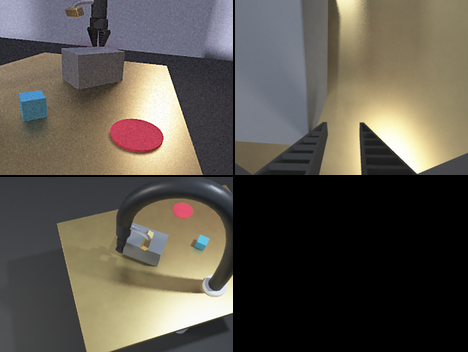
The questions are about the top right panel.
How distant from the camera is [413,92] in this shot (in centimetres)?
20.7

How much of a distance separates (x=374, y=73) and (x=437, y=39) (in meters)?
0.089

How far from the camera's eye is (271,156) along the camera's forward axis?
25.9 cm

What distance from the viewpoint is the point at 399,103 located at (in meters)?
0.214

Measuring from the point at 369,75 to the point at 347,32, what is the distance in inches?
2.54

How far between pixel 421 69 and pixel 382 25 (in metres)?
0.081

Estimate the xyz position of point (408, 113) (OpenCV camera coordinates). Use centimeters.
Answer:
(9.1, 4.2, 22.1)

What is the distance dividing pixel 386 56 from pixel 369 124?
113mm

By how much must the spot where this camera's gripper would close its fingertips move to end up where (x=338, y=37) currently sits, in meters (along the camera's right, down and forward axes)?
(-0.010, -0.103, 0.048)

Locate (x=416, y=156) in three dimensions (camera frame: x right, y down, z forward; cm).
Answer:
(12.1, 12.9, 25.8)

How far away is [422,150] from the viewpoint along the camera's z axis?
25.2 centimetres

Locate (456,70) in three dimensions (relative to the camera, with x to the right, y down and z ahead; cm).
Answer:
(14.6, -2.3, 19.4)

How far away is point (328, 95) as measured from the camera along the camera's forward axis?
0.685ft

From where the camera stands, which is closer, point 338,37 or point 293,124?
point 293,124

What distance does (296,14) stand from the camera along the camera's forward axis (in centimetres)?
8.0

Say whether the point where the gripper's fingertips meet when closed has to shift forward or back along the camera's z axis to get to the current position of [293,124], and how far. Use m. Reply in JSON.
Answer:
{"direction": "back", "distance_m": 0.018}

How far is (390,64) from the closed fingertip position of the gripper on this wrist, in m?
0.112

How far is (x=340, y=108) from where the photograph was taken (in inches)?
8.56

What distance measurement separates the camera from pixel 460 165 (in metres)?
1.124

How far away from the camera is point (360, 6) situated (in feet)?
0.535

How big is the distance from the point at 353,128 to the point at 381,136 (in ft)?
0.168
